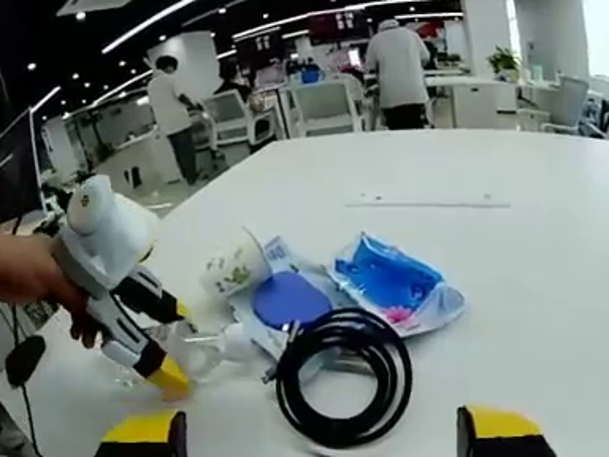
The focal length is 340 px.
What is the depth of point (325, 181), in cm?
72.0
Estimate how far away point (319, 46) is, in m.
2.758
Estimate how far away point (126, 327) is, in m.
0.244
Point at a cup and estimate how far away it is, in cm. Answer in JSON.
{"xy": [238, 268], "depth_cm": 37.8}
